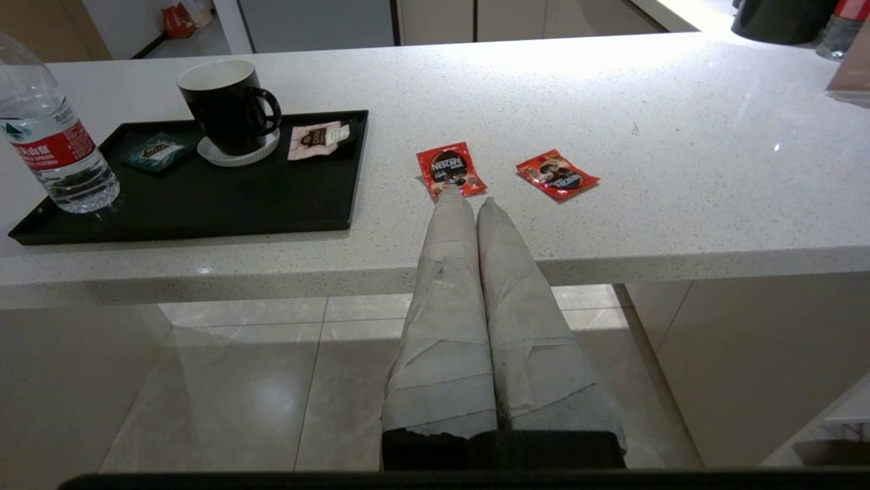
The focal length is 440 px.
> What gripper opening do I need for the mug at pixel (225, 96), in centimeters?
About 8.6 centimeters.
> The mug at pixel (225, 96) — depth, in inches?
About 19.8 inches.
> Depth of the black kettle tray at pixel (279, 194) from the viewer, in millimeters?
About 509 millimeters.
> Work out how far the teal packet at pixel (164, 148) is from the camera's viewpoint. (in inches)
About 22.8 inches.
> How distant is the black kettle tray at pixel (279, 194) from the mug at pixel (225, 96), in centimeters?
About 13.0 centimeters.
